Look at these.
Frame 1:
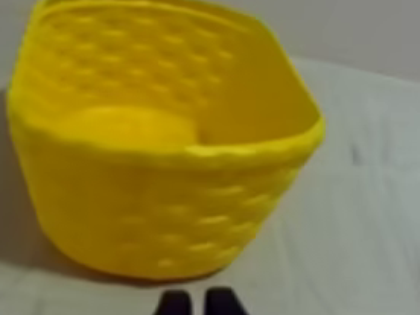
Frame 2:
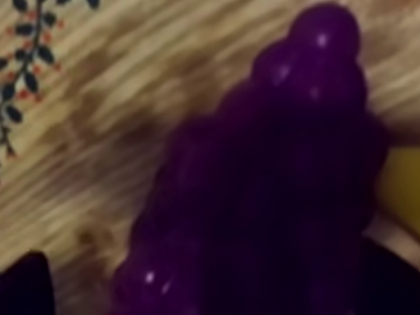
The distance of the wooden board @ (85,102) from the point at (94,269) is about 0.064 m.
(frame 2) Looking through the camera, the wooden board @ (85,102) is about 0.173 m away.
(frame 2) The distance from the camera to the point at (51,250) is 0.186 m.
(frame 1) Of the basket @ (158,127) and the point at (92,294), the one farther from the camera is the basket @ (158,127).
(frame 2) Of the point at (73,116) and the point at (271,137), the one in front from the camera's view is the point at (271,137).
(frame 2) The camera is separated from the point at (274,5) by 0.155 m.
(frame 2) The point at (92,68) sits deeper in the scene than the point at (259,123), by 0.056 m.
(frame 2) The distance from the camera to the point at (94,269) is 0.186 m.
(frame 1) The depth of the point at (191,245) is 0.353 m.
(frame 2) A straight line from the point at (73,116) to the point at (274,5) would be 0.081 m long.
